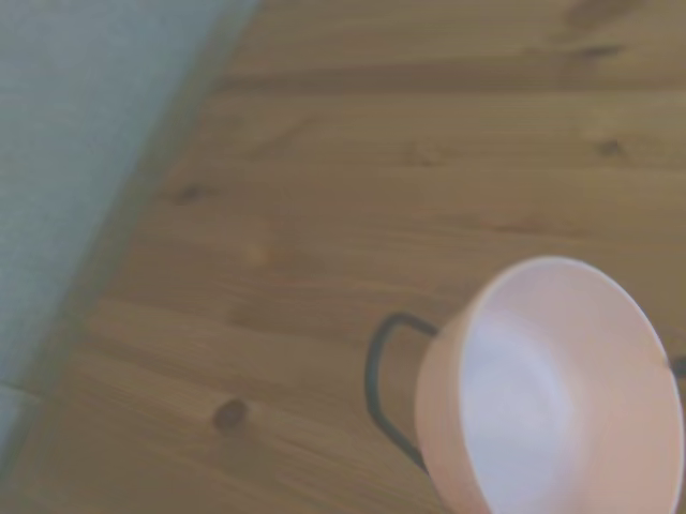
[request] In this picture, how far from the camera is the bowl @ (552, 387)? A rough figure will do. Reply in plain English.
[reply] Seen from the camera, the bowl @ (552, 387) lies at a depth of 268 mm.
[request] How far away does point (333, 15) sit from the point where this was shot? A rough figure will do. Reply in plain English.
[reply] Along the camera's viewing axis, point (333, 15) is 579 mm out.
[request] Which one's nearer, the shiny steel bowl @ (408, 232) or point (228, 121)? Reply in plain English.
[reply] I can't spot any shiny steel bowl.
